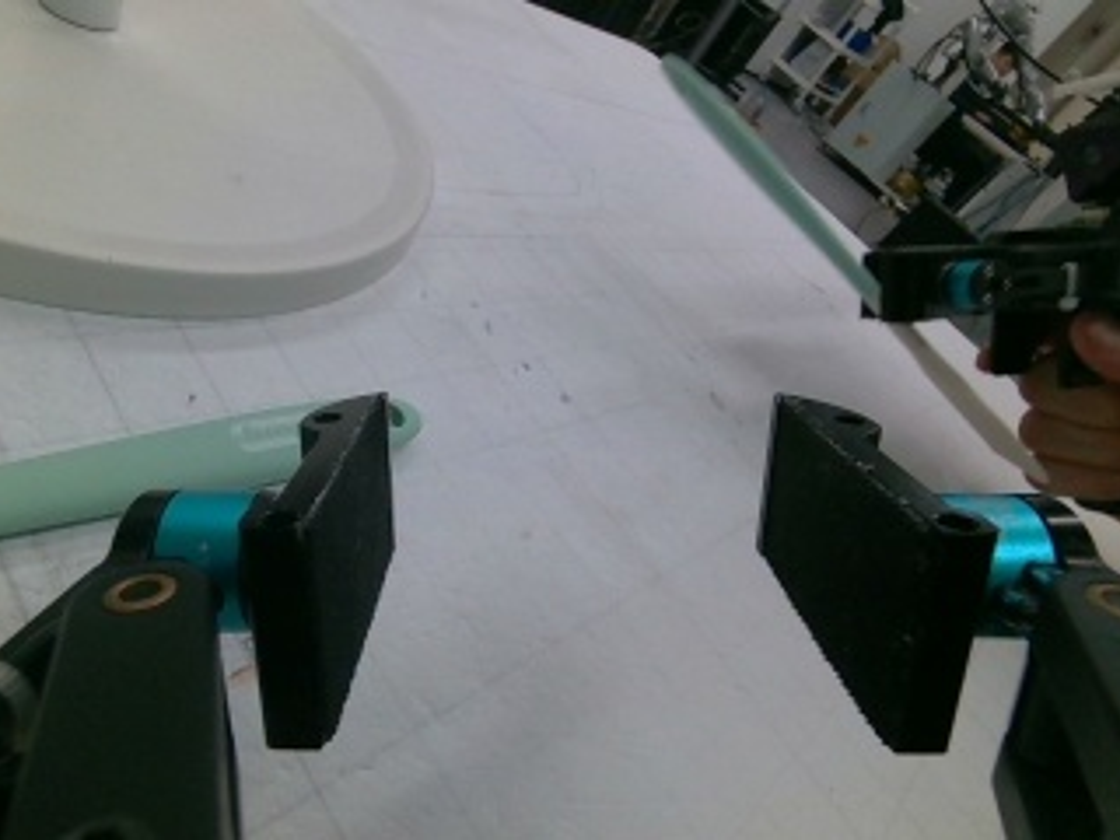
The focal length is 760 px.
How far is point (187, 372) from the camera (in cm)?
15.2
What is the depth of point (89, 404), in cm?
13.5
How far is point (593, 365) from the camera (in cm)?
23.8
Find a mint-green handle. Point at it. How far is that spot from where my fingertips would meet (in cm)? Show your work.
Where the fingertips would meet: pixel (573, 469), depth ≈ 11.4 cm
Mint-green handle: pixel (50, 491), depth ≈ 11.5 cm
Forward = object depth − fingertip depth = 11.5 − 11.4 = 0.1 cm
Right of the fingertips ≈ -8.0 cm
Down from the fingertips ≈ 0.4 cm
Total distance = √(forward² + right² + down²) = √(0.1² + (-8.0)² + 0.4²) = 8.0 cm
